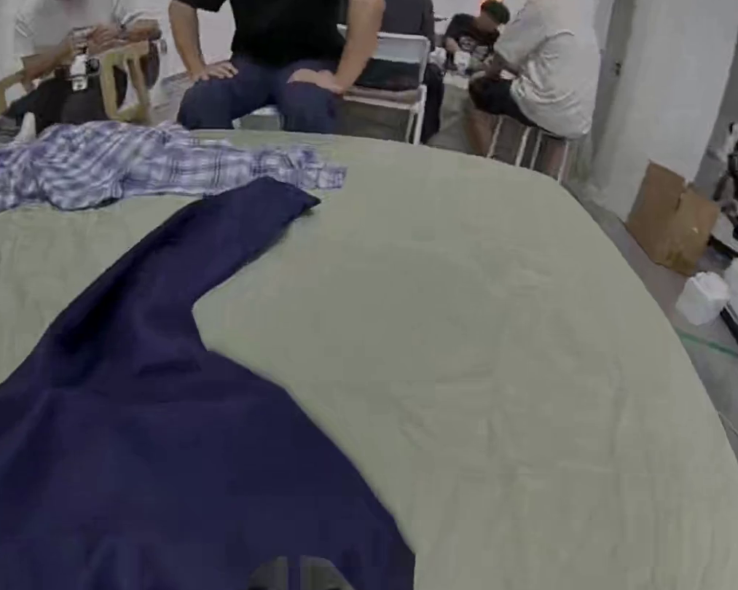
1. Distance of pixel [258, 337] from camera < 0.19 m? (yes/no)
No.
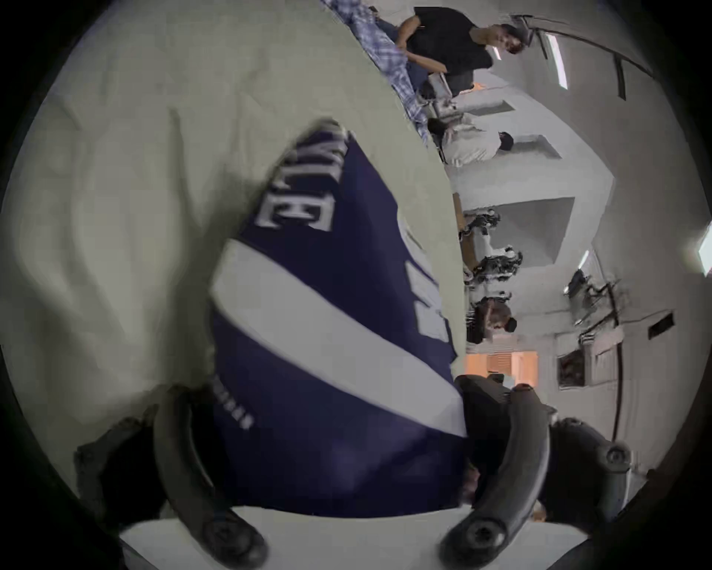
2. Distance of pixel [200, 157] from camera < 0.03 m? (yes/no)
No.
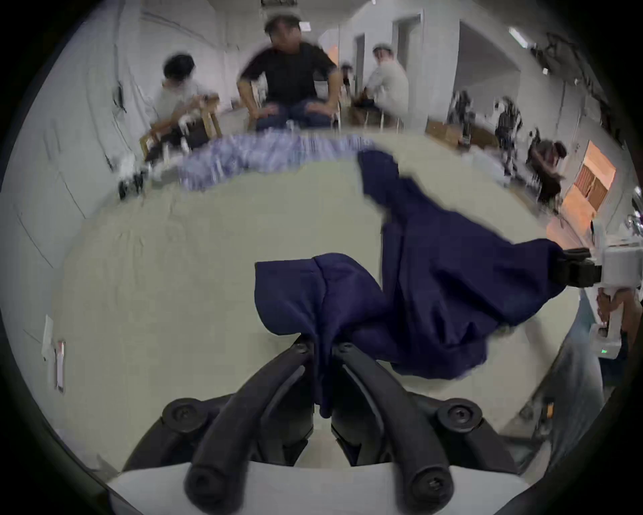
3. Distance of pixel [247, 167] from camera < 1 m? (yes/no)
Yes.
